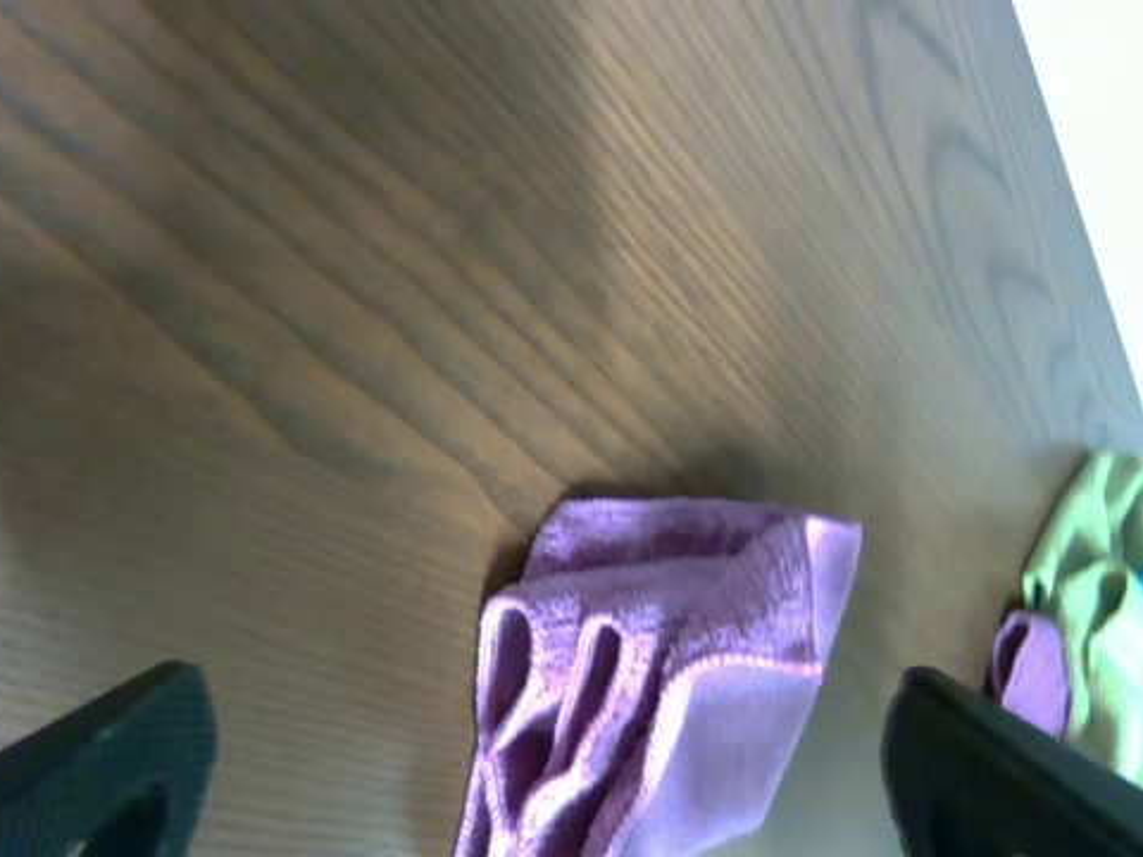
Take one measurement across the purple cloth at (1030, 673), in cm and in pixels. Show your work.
Real size: about 5.1 cm
Endpoints: (991, 673), (1067, 673)
Apparent size = 1067 - 991 = 76 px
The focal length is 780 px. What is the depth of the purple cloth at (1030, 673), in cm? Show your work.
Distance from the camera = focal length * real size / apparent size = 780 * 5.1 / 76 = 52.3 cm
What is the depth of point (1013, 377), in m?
0.471
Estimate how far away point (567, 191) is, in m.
0.217
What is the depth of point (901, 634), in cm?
42.3
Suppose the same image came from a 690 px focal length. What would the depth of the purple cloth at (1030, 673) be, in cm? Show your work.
Distance from the camera = focal length * real size / apparent size = 690 * 5.1 / 76 = 46.3 cm
